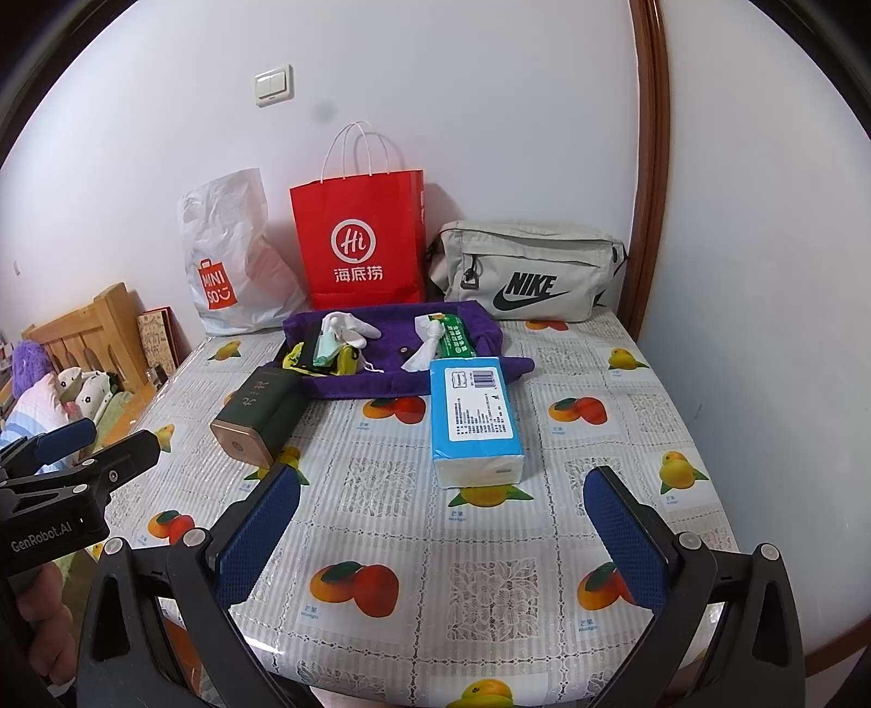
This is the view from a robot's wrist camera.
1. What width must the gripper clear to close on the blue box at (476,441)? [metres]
0.087 metres
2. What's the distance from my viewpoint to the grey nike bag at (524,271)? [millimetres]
567 millimetres
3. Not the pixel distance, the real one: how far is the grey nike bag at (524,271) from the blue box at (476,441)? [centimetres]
36.6 centimetres
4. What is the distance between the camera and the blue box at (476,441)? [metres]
0.320 metres
